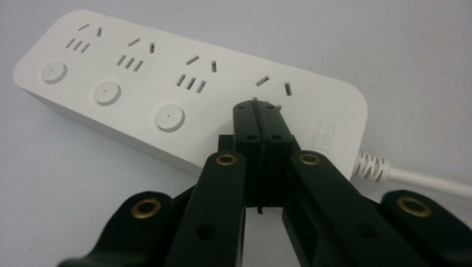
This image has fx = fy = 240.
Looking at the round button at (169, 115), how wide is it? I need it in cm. 1.5
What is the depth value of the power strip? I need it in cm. 13.5
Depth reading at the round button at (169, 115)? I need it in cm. 12.3
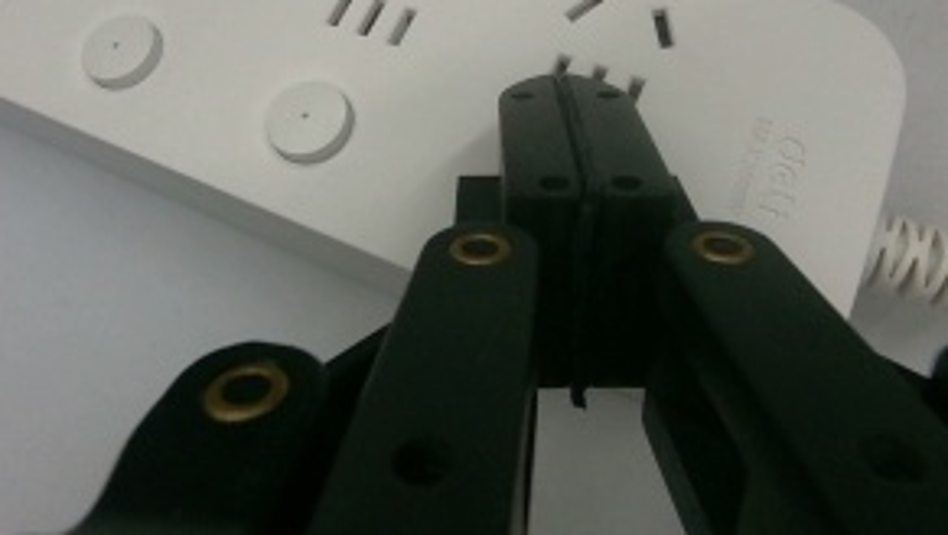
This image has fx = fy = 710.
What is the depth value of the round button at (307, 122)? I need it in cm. 11.9
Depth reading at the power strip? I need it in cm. 13.2
